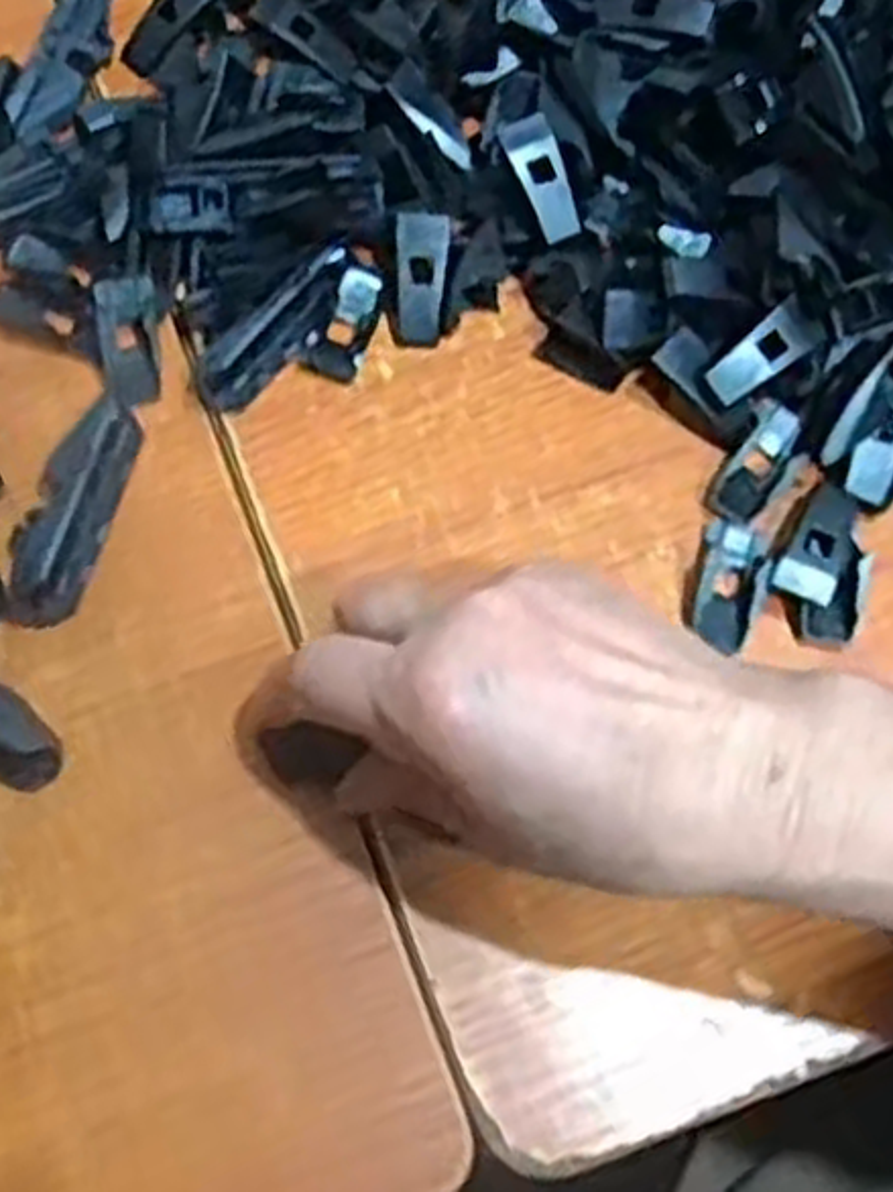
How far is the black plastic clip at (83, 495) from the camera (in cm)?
41.9
